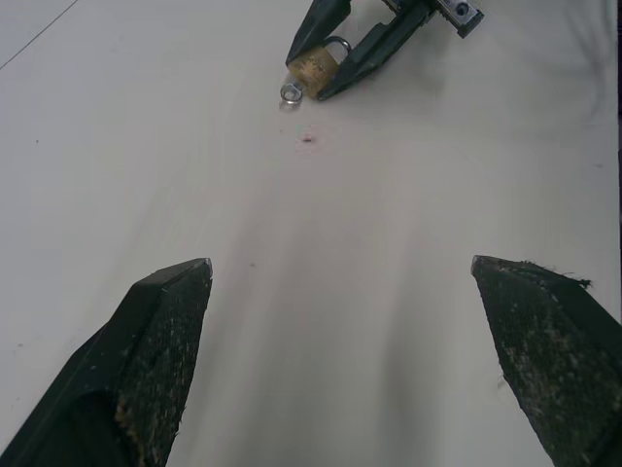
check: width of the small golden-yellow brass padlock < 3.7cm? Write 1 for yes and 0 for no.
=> 1
